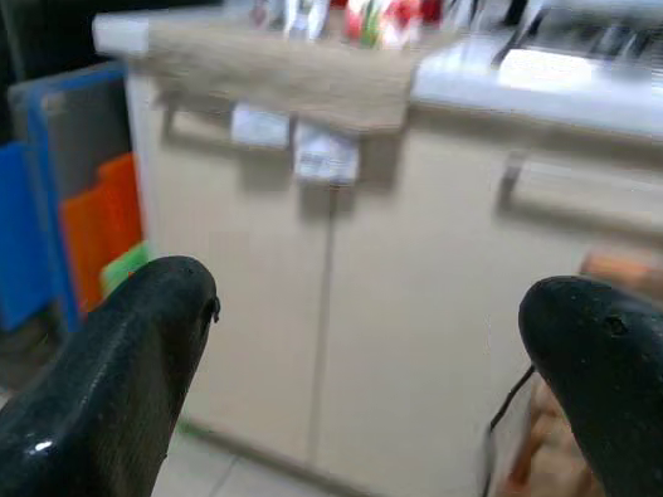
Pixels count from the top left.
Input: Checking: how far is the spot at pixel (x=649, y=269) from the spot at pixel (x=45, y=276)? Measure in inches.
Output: About 31.1 inches
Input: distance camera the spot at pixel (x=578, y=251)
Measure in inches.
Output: About 20.9 inches
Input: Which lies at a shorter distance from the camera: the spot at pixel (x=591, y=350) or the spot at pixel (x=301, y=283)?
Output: The spot at pixel (x=591, y=350)
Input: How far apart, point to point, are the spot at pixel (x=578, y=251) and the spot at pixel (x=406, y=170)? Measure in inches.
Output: About 7.8 inches
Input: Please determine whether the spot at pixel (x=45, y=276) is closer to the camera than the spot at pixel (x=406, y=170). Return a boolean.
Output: False
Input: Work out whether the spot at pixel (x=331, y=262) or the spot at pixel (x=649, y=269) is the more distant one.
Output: The spot at pixel (x=331, y=262)
